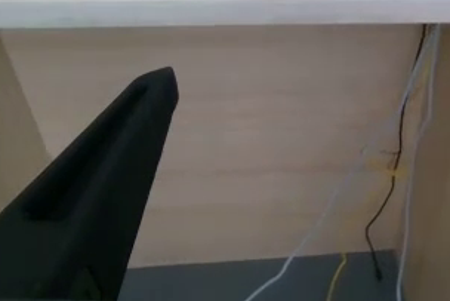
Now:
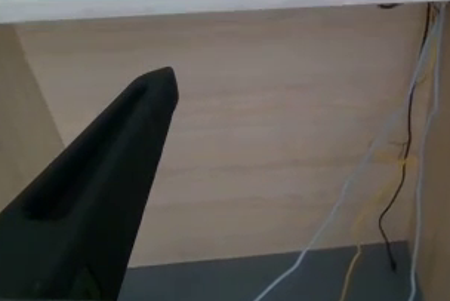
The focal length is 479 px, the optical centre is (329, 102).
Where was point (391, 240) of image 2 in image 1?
[377, 250]
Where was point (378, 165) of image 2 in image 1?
[368, 174]
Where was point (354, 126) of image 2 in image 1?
[345, 134]
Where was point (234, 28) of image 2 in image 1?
[226, 31]
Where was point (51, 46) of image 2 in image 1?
[34, 41]
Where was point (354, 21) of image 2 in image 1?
[350, 28]
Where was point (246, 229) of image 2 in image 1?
[231, 233]
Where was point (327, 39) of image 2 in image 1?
[322, 45]
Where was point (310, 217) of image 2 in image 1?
[296, 223]
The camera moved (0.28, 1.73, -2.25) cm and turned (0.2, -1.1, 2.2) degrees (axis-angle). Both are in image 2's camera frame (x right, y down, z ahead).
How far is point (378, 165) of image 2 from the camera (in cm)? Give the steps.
Match in image 1: (368, 174)
Lens distortion: small
Corrected for the turn = (368, 174) rotated by (-0.2, 1.1, -2.2) degrees = (380, 174)
Disparity in y = 174 - 165 = 9 px, too small to triangulate
Depth ~ 106.3 cm
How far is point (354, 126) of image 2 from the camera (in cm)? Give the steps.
Match in image 1: (345, 134)
Lens distortion: small
Corrected for the turn = (345, 134) rotated by (-0.2, 1.1, -2.2) degrees = (355, 135)
Disparity in y = 135 - 126 = 9 px, too small to triangulate
Depth ~ 100.1 cm
